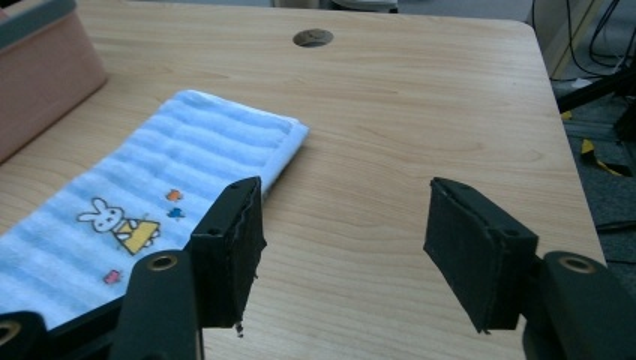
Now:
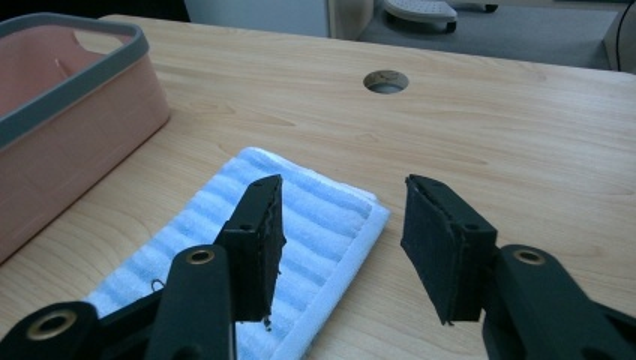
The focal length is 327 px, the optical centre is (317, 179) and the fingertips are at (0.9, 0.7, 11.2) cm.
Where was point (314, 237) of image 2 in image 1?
[242, 153]
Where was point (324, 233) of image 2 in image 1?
[251, 149]
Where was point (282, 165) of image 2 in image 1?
[214, 101]
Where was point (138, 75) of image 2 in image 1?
[68, 31]
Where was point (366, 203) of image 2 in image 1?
[288, 122]
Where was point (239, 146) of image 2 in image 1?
[174, 91]
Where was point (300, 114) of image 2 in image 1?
[234, 69]
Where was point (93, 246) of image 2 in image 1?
[33, 189]
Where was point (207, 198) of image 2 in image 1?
[144, 133]
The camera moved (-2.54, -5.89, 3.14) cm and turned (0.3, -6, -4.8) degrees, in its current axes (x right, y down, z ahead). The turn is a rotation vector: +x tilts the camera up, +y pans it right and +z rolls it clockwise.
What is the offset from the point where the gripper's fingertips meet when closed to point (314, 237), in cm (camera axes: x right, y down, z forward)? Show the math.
In image 1: (242, 153)
Lens distortion: small
Without the rotation = (242, 153) rotated by (-0.3, 6, 4.8) degrees = (280, 151)
Disparity in y = 151 - 237 = -86 px
Pixels from centre = 151 - 179 = -28 px
Depth = (focal length * move down - pixels from centre * move ahead) / disparity = (327 * (-5.89) - (-28) * 3.14) / (-86) = (-1926.03 - (-87.92)) / (-86) = -1838.11 / (-86) = 21.4 cm
Right of the camera = (x - centre x) * depth / focal length = (314 - 317) * 21.4 / 327 = -0.2 cm
Down from the camera = (y - centre y) * depth / focal length = (237 - 179) * 21.4 / 327 = 3.8 cm
Offset = (right, down, depth) - fingertips = (-0.2, 3.8, 21.4) - (0.9, 0.7, 11.2) = (-1.1, 3.1, 10.2) cm
If I closed now, would that point be between the fingertips? no
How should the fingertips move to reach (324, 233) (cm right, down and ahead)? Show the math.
In image 1: (251, 149)
Lens distortion: small
Without the rotation = (251, 149) rotated by (-0.3, 6, 4.8) degrees = (289, 147)
Disparity in y = 147 - 233 = -86 px
Pixels from centre = 147 - 179 = -32 px
Depth = (focal length * move down - pixels from centre * move ahead) / disparity = (327 * (-5.89) - (-32) * 3.14) / (-86) = (-1926.03 - (-100.48)) / (-86) = -1825.55 / (-86) = 21.2 cm
Right of the camera = (x - centre x) * depth / focal length = (324 - 317) * 21.2 / 327 = 0.5 cm
Down from the camera = (y - centre y) * depth / focal length = (233 - 179) * 21.2 / 327 = 3.5 cm
Offset = (right, down, depth) - fingertips = (0.5, 3.5, 21.2) - (0.9, 0.7, 11.2) = (-0.4, 2.8, 10.0) cm
If I closed now, would that point be between the fingertips? no
